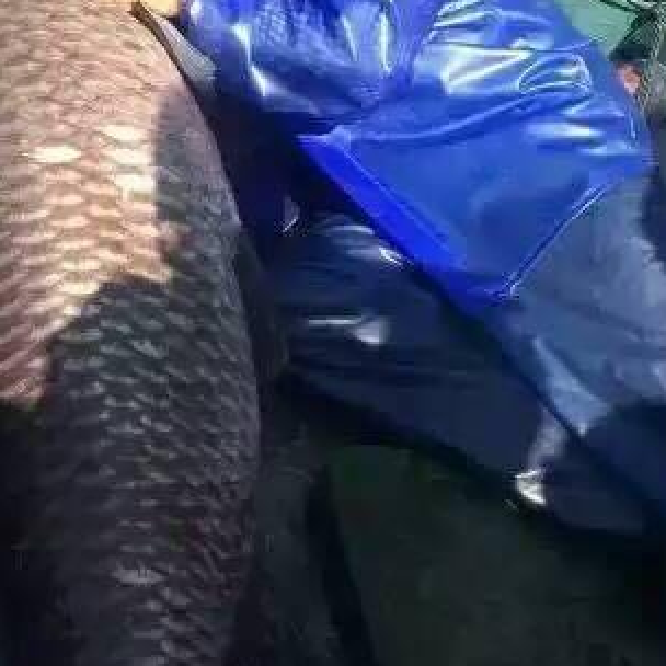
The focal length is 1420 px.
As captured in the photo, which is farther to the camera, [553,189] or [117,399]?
[553,189]

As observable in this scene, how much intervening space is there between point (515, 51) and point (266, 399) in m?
1.04

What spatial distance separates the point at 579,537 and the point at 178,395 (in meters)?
0.98

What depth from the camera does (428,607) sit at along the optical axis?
2.82m

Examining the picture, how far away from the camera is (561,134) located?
3361mm

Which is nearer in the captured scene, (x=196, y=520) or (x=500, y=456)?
(x=196, y=520)

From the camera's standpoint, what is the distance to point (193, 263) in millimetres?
2785

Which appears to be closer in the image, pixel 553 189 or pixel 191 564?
pixel 191 564

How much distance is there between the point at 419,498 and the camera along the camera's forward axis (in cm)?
297

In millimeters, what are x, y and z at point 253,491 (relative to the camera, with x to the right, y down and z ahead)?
(-149, 293, 2641)

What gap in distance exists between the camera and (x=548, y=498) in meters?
3.07

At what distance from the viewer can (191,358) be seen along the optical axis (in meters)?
2.64

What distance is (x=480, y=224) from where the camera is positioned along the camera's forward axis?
3.24 metres

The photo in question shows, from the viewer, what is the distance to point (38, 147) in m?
2.77

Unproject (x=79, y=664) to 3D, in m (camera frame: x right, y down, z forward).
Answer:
(-0.41, 0.54, 2.31)

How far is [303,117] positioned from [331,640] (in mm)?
1160

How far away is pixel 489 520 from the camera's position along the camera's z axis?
302cm

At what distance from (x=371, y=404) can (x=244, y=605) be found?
692 millimetres

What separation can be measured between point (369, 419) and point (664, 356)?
0.67 metres

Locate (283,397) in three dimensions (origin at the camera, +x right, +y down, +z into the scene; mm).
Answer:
(-110, 142, 3143)

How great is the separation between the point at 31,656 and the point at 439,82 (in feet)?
5.33
